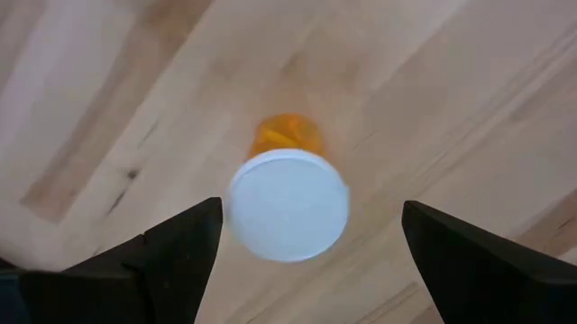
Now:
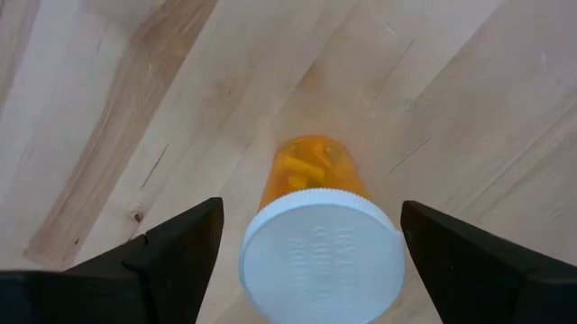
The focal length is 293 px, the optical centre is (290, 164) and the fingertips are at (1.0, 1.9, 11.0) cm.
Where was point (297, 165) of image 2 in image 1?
[275, 137]
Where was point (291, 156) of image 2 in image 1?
[271, 129]
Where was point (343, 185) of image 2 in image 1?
[310, 149]
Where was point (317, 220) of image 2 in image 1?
[288, 170]
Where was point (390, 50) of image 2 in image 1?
[357, 48]
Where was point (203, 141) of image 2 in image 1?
[197, 109]
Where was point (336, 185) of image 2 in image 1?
[305, 148]
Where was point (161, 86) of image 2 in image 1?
[164, 59]
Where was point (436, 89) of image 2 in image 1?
[393, 84]
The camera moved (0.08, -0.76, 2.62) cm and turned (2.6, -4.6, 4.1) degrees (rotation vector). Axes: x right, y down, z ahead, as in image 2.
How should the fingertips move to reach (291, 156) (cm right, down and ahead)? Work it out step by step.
Match in image 1: (271, 129)
Lens distortion: small
Without the rotation = (271, 129) rotated by (-2.6, 4.6, -4.1) degrees = (293, 143)
Parallax in y = 143 - 156 = -13 px
Pixels from centre = 143 - 164 = -21 px
Depth = (focal length * move down - pixels from centre * move ahead) / parallax = (293 * (-0.76) - (-21) * 2.62) / (-13) = (-222.68 - (-55.02)) / (-13) = -167.66 / (-13) = 12.9 cm
Right of the camera = (x - centre x) * depth / focal length = (291 - 290) * 12.9 / 293 = 0.0 cm
Down from the camera = (y - centre y) * depth / focal length = (156 - 164) * 12.9 / 293 = -0.4 cm
Offset = (right, down, depth) - fingertips = (0.0, -0.4, 12.9) - (1.0, 1.9, 11.0) = (-1.0, -2.3, 1.9) cm
Between the fingers? no
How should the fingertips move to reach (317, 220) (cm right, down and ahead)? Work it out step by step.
Match in image 1: (288, 170)
Lens distortion: small
Without the rotation = (288, 170) rotated by (-2.6, 4.6, -4.1) degrees = (312, 183)
Parallax in y = 183 - 220 = -37 px
Pixels from centre = 183 - 164 = 19 px
Depth = (focal length * move down - pixels from centre * move ahead) / parallax = (293 * (-0.76) - 19 * 2.62) / (-37) = (-222.68 - 49.78) / (-37) = -272.46 / (-37) = 7.4 cm
Right of the camera = (x - centre x) * depth / focal length = (317 - 290) * 7.4 / 293 = 0.7 cm
Down from the camera = (y - centre y) * depth / focal length = (220 - 164) * 7.4 / 293 = 1.4 cm
Offset = (right, down, depth) - fingertips = (0.7, 1.4, 7.4) - (1.0, 1.9, 11.0) = (-0.3, -0.5, -3.6) cm
Between the fingers? maybe
